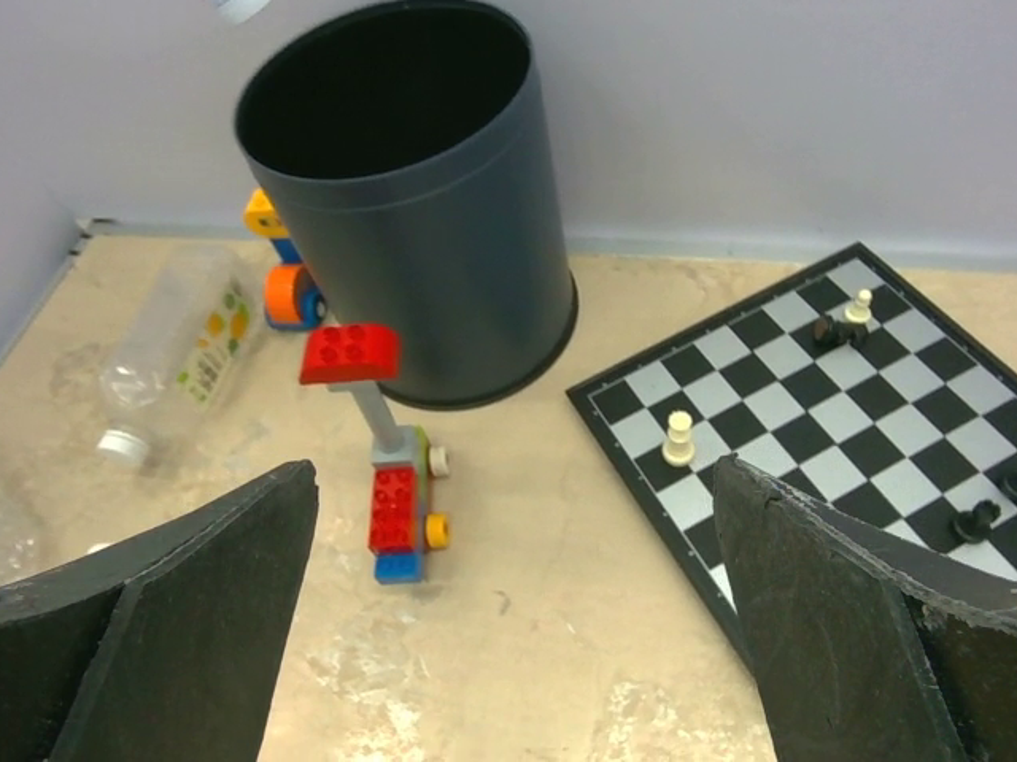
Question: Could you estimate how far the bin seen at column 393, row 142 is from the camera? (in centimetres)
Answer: 62.4 cm.

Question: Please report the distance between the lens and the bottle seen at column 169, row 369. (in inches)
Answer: 24.7 in.

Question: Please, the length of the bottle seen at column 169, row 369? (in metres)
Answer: 0.233 m.

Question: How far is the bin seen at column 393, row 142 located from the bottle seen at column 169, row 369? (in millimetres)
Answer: 291 mm.

